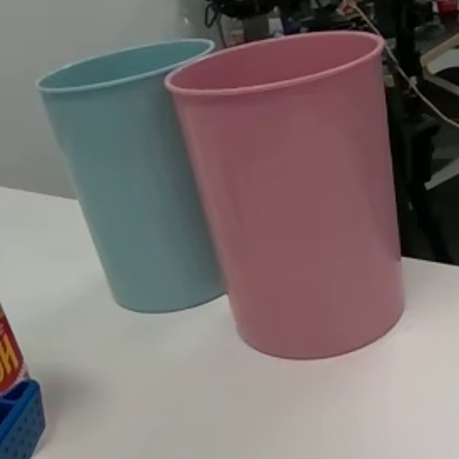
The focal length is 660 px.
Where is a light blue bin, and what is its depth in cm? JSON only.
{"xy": [121, 137], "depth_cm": 54.2}
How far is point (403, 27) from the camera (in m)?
0.998
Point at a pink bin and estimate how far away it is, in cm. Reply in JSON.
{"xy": [292, 171], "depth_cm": 44.2}
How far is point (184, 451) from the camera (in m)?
0.449
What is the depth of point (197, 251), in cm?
60.0
